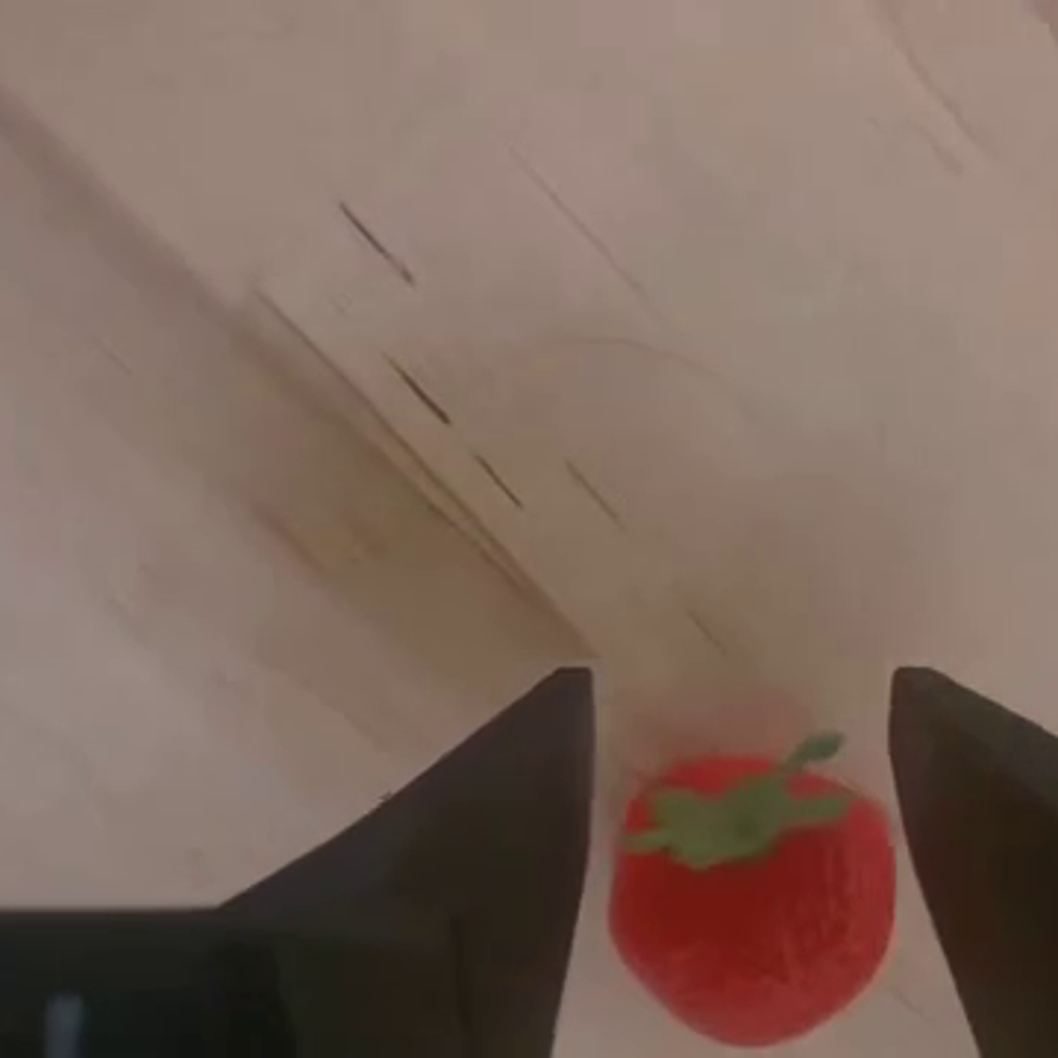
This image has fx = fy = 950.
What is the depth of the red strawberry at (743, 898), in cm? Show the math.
Real span ≈ 3.6 cm
Opposite edges: (613, 922), (893, 872)
Apparent span = √((893 − 613)² + (922 − 872)²) = 284 px
Depth = focal length × real span ÷ apparent span = 950 × 3.6 ÷ 284 = 12.0 cm
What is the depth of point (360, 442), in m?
0.135
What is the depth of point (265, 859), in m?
0.142
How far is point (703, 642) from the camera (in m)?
0.146
